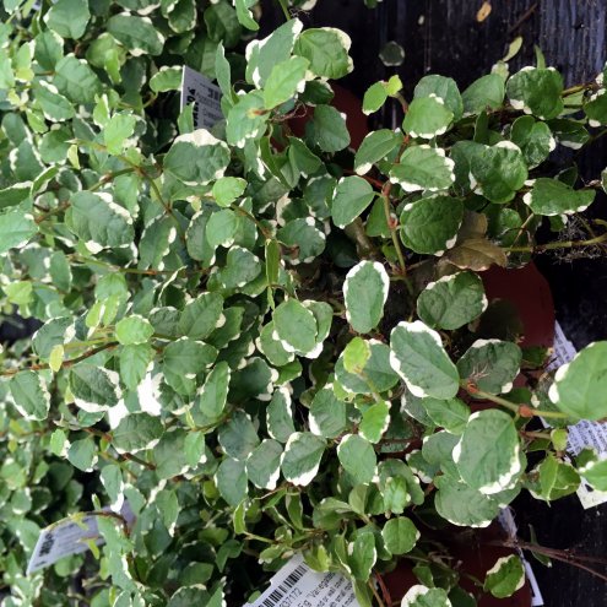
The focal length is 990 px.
Width across the green leaf @ (489, 453), please. Answer in millimeters.
Answer:
20 millimetres
the thin brown stem @ (511, 405), width
Answer in millimeters.
Answer:
2 millimetres
Depth of the red plastic pot @ (525, 301) from the viewer?
Options: 1581 millimetres | 397 millimetres | 792 millimetres | 3155 millimetres
Answer:
397 millimetres
How much is the distance from the thin brown stem @ (511, 405) to the red plastic pot @ (525, 301)?
Options: 109 millimetres | 58 millimetres
Answer:
109 millimetres
